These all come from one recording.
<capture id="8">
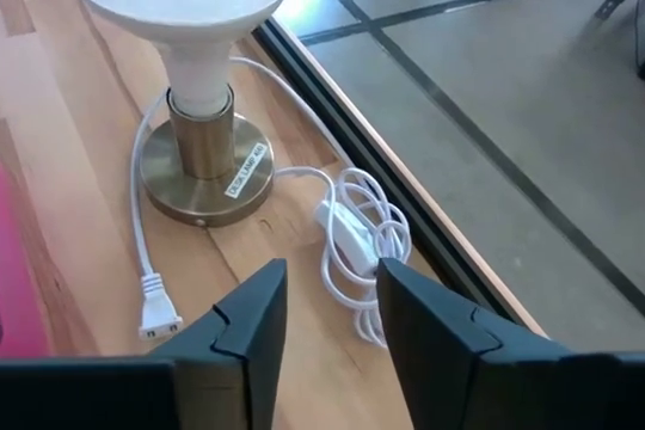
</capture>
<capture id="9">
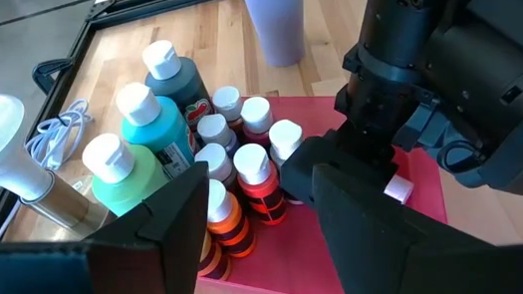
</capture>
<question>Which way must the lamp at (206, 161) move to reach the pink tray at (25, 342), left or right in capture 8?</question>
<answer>Left</answer>
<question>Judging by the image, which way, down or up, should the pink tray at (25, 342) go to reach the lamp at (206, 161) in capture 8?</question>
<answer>Up</answer>
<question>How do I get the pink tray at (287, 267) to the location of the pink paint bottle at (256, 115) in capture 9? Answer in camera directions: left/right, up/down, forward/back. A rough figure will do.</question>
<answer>0.03 m to the left, 0.14 m up, 0.01 m back</answer>
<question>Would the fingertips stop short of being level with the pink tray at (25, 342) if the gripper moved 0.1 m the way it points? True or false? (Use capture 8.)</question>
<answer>False</answer>
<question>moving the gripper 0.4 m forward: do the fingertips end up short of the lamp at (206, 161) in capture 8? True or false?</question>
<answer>False</answer>
